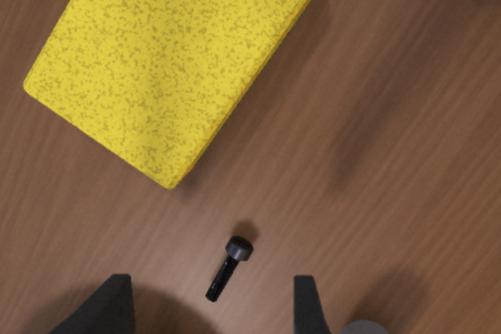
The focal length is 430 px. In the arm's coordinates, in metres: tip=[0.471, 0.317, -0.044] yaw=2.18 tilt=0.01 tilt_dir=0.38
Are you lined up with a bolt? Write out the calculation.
Bolt: at (236, 253)
Spot straight below the gripper: (232, 245)
Offset right in the image ≈ 0.003 m
Offset up in the image ≈ 0.001 m
Image right, in the arm's axes = (cos(yaw), sin(yaw)) = (cos(2.18), sin(2.18)) = (-0.572, 0.820)
Image up, in the arm's axes = (-sin(yaw), cos(yaw)) = (-0.820, -0.572)
Move = offset right × image right + offset up × image up = 0.003 × (-0.572, 0.820) + 0.001 × (-0.820, -0.572) = (-0.003, 0.002) m
Target = tip + move = (0.471, 0.317) + (-0.003, 0.002) = (0.468, 0.319) m
Distance to move = √((-0.003)² + 0.002²) = 0.004 m
Lined up (within 0.02 m)? 0.004 < 0.02, so yes
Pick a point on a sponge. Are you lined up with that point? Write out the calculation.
Sponge: at (176, 15)
Spot straight below the gripper: (232, 245)
Offset right in the image ≈ -0.010 m
Offset up in the image ≈ 0.095 m
Image right, in the arm's axes = (cos(yaw), sin(yaw)) = (cos(2.18), sin(2.18)) = (-0.572, 0.820)
Image up, in the arm's axes = (-sin(yaw), cos(yaw)) = (-0.820, -0.572)
Move = offset right × image right + offset up × image up = -0.010 × (-0.572, 0.820) + 0.095 × (-0.820, -0.572) = (-0.072, -0.063) m
Target = tip + move = (0.471, 0.317) + (-0.072, -0.063) = (0.399, 0.254) m
Distance to move = √((-0.072)² + (-0.063)²) = 0.096 m
Lined up (within 0.02 m)? 0.096 ≥ 0.02, so no
